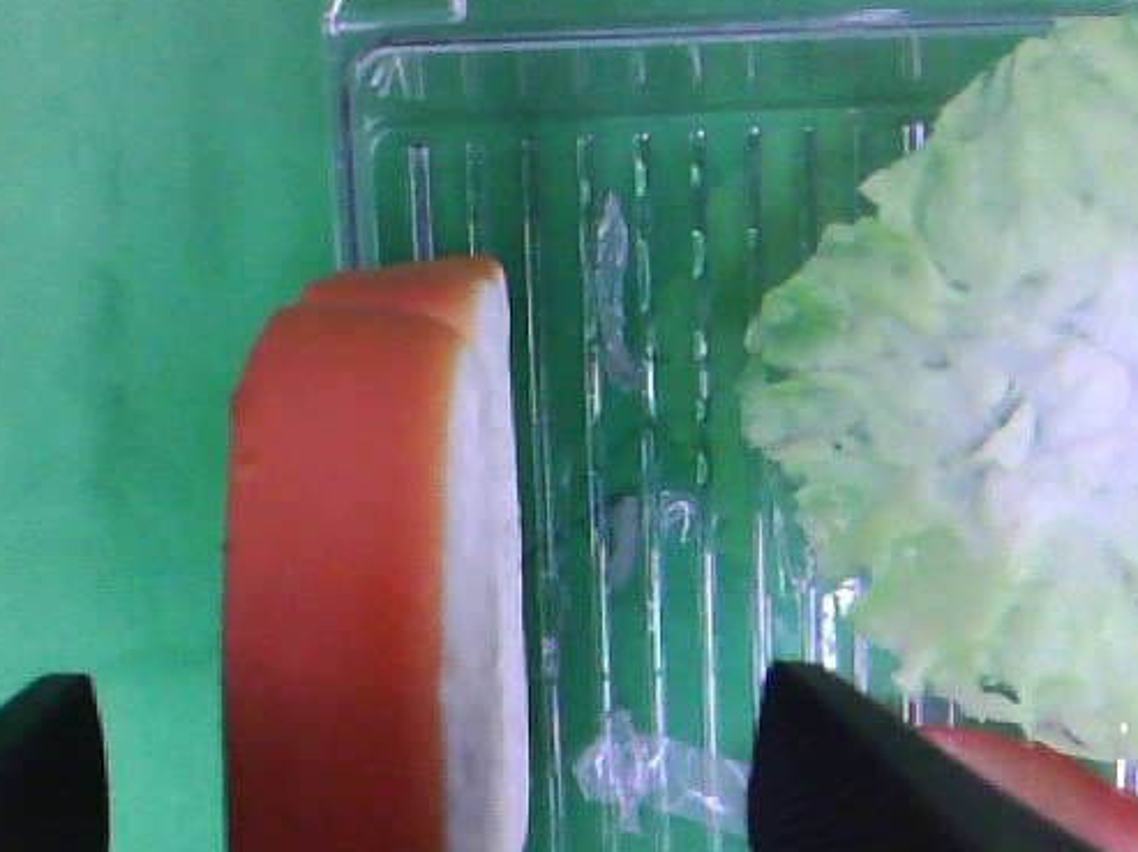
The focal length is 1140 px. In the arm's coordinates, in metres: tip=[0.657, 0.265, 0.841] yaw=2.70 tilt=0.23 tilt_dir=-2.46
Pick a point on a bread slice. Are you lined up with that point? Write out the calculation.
Bread slice: at (372, 640)
Spot straight below the gripper: (425, 750)
Offset right in the picture ≈ -0.008 m
Offset up in the picture ≈ 0.021 m
Picture right, in the arm's axes = (cos(yaw), sin(yaw)) = (cos(2.70), sin(2.70)) = (-0.904, 0.427)
Picture up, in the arm's axes = (-sin(yaw), cos(yaw)) = (-0.427, -0.904)
Move = offset right · picture right + offset up · picture up = -0.008 · (-0.904, 0.427) + 0.021 · (-0.427, -0.904) = (-0.002, -0.022) m
Goal = tip + move = (0.657, 0.265) + (-0.002, -0.022) = (0.655, 0.243) m
Distance to move = √((-0.002)² + (-0.022)²) = 0.022 m
Lined up (within 0.02 m)? 0.022 ≥ 0.02, so no
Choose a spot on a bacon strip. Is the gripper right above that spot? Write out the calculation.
Bacon strip: at (1053, 790)
Spot straight below the gripper: (425, 750)
Offset right in the picture ≈ 0.126 m
Offset up in the picture ≈ -0.041 m
Picture right, in the arm's axes = (cos(yaw), sin(yaw)) = (cos(2.70), sin(2.70)) = (-0.904, 0.427)
Picture up, in the arm's axes = (-sin(yaw), cos(yaw)) = (-0.427, -0.904)
Move = offset right · picture right + offset up · picture up = 0.126 · (-0.904, 0.427) + (-0.041) · (-0.427, -0.904) = (-0.096, 0.091) m
Goal = tip + move = (0.657, 0.265) + (-0.096, 0.091) = (0.561, 0.356) m
Distance to move = √((-0.096)² + 0.091²) = 0.132 m
Lined up (within 0.02 m)? 0.132 ≥ 0.02, so no
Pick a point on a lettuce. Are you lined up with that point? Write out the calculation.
Lettuce: at (984, 386)
Spot straight below the gripper: (425, 750)
Offset right in the picture ≈ 0.099 m
Offset up in the picture ≈ 0.034 m
Picture right, in the arm's axes = (cos(yaw), sin(yaw)) = (cos(2.70), sin(2.70)) = (-0.904, 0.427)
Picture up, in the arm's axes = (-sin(yaw), cos(yaw)) = (-0.427, -0.904)
Move = offset right · picture right + offset up · picture up = 0.099 · (-0.904, 0.427) + 0.034 · (-0.427, -0.904) = (-0.104, 0.012) m
Goal = tip + move = (0.657, 0.265) + (-0.104, 0.012) = (0.553, 0.277) m
Distance to move = √((-0.104)² + 0.012²) = 0.105 m
Lined up (within 0.02 m)? 0.105 ≥ 0.02, so no
